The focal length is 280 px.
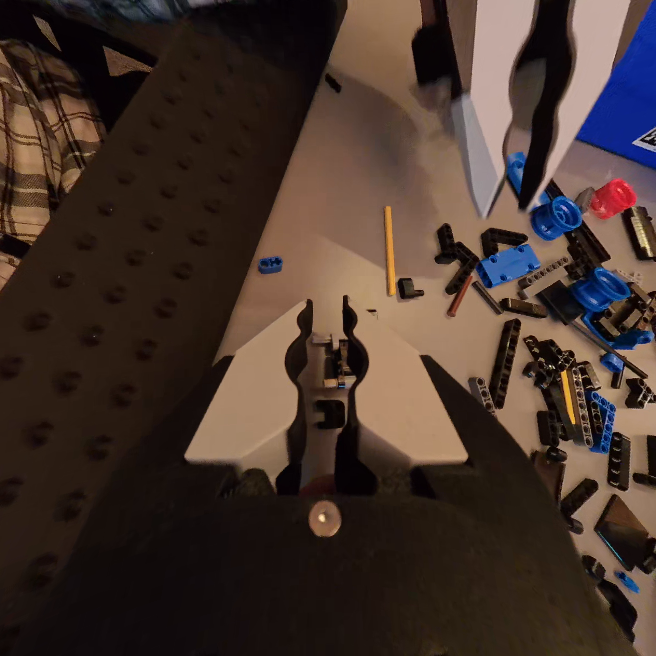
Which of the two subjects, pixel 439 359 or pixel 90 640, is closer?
pixel 90 640

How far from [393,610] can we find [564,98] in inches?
8.20

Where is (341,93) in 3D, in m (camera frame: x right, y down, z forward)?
(0.011, -0.199, 0.233)

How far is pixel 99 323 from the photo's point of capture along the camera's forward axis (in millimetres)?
129

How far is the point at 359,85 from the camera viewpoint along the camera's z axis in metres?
0.241

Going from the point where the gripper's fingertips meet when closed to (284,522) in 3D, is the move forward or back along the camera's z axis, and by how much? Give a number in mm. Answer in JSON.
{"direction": "back", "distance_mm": 104}

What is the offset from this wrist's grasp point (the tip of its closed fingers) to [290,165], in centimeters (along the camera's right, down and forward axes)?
(-2.8, -10.5, 5.1)

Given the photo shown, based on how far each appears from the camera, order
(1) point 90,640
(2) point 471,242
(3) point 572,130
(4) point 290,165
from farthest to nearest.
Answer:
(2) point 471,242, (4) point 290,165, (3) point 572,130, (1) point 90,640

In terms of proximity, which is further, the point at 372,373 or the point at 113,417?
the point at 113,417

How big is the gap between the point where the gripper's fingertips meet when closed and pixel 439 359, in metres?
0.093

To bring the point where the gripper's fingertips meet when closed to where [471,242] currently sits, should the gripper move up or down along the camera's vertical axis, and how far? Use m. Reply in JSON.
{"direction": "up", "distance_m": 0.055}

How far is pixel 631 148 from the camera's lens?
0.976 feet

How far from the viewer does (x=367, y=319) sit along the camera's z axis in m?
0.113

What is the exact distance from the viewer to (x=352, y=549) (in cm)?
4.5

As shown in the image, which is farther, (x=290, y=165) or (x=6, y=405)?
(x=290, y=165)

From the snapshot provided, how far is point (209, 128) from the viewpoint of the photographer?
0.170m

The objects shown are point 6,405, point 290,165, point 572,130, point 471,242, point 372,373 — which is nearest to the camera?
point 372,373

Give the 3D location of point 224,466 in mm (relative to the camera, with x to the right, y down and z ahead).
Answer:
(-23, 31, 62)

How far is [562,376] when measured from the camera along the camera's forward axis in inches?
8.10

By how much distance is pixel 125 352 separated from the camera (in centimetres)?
12.8

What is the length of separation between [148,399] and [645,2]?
27.9cm

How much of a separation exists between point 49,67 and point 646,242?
58.0 centimetres

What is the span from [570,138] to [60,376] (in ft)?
0.893

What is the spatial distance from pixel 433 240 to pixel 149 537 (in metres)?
0.229

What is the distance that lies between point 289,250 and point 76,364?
127 millimetres

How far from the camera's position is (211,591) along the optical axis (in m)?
0.041

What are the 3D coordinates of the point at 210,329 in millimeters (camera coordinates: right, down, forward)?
(-63, 1, 147)
